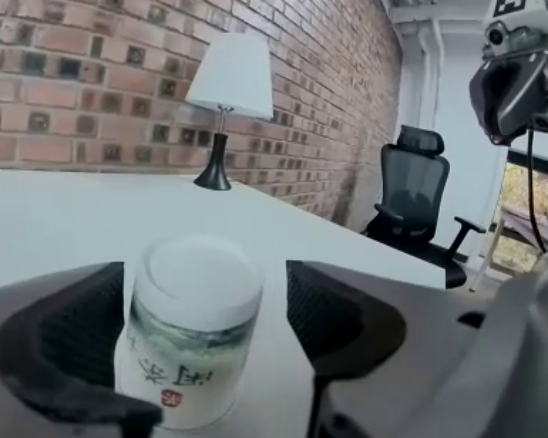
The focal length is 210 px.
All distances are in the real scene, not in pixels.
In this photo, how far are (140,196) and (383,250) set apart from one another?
17.11 inches

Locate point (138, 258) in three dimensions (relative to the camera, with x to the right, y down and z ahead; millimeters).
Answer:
(-132, 46, 192)

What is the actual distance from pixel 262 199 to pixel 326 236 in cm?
18.7

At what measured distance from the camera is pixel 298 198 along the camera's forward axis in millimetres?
1134

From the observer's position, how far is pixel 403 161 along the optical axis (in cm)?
137.6

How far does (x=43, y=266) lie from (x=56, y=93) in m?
0.384

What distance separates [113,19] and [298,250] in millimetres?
585

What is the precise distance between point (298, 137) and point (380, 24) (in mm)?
1639

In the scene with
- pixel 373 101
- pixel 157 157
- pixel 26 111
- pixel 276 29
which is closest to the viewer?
pixel 26 111

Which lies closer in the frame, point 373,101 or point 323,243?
point 323,243

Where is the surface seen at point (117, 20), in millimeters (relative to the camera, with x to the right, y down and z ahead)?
(-312, -419, 245)

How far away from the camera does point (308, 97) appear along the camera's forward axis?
2.909ft

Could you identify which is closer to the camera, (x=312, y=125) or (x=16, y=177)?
(x=16, y=177)

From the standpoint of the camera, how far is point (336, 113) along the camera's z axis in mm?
1153

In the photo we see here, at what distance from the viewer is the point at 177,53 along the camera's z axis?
38.8 cm

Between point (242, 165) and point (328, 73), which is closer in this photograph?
point (242, 165)

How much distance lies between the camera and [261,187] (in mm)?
856

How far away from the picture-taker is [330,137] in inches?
46.95

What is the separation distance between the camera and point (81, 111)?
0.287 m

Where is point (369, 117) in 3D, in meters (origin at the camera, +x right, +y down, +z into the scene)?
(0.823, -0.782, 1.656)

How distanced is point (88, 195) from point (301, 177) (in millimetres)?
937

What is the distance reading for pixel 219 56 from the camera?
1.160 feet

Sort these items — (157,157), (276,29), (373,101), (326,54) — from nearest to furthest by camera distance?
(157,157), (276,29), (326,54), (373,101)
